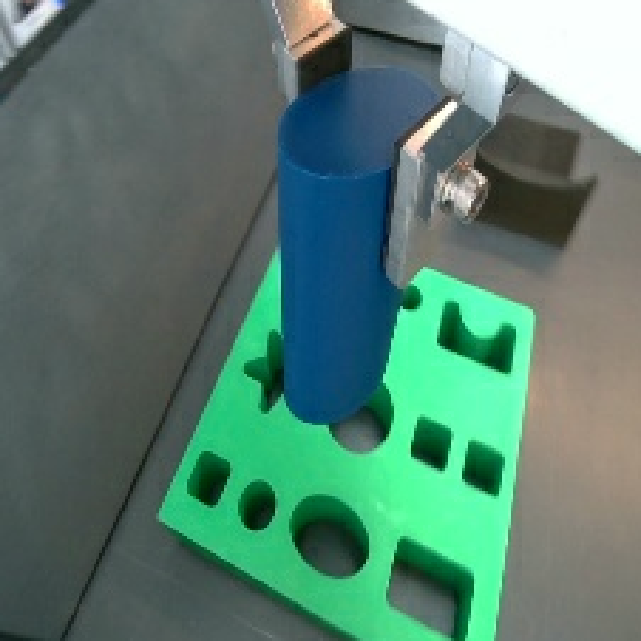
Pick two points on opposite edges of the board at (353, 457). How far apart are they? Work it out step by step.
Physical span ≈ 23.9 cm
Opposite edges: (192, 436), (515, 478)
Span in the image = sqrt((515 - 192)^2 + (478 - 436)^2) = 326 px
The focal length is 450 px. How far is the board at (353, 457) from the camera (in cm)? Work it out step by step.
Depth = focal length * physical span / span in the image = 450 * 23.9 / 326 = 33.0 cm
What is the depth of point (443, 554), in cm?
29.7
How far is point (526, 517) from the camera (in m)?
0.355
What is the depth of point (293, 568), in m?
0.294
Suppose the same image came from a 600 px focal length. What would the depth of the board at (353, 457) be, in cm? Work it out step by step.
Depth = focal length * physical span / span in the image = 600 * 23.9 / 326 = 44.0 cm
